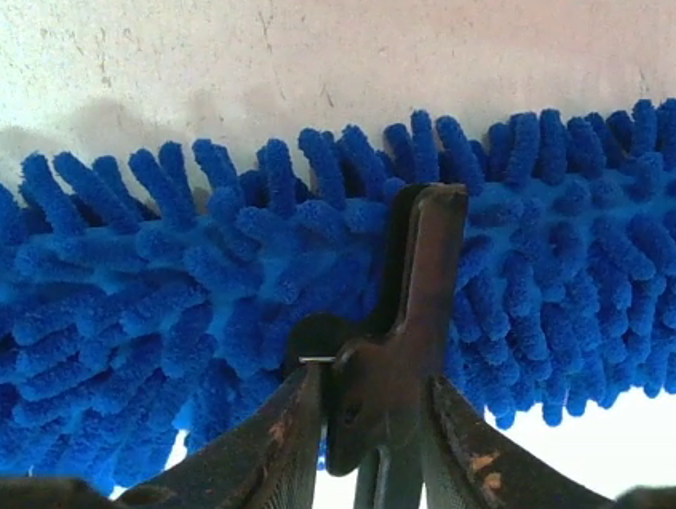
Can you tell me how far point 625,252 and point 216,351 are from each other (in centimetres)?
11.3

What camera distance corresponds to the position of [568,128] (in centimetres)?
17.9

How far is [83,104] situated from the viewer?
0.558 feet

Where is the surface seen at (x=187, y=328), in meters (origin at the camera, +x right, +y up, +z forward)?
(-0.037, -0.019, 0.158)

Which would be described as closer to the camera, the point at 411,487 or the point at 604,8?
the point at 411,487

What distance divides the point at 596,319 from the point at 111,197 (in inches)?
5.24

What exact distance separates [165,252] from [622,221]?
126mm

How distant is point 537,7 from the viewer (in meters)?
0.189

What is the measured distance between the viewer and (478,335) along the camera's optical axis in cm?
16.8

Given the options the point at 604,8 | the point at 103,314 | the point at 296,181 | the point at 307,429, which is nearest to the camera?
the point at 307,429

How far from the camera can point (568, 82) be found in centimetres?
19.7

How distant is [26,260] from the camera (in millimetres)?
144

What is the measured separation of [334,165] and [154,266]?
0.051 m

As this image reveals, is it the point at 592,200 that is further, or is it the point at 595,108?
the point at 595,108

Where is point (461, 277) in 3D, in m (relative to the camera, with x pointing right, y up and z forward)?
(0.033, -0.006, 0.166)

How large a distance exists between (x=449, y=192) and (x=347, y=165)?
29 mm

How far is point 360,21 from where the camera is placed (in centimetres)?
18.0

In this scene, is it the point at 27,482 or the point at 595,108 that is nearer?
the point at 27,482

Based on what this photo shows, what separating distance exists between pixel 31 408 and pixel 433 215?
0.338 feet

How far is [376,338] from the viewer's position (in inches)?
5.95

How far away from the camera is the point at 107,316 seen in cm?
14.6

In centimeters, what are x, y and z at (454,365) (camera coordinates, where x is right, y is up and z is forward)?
(3.2, -3.0, 17.0)

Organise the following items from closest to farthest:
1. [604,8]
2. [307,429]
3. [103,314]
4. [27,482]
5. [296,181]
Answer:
1. [27,482]
2. [307,429]
3. [103,314]
4. [296,181]
5. [604,8]
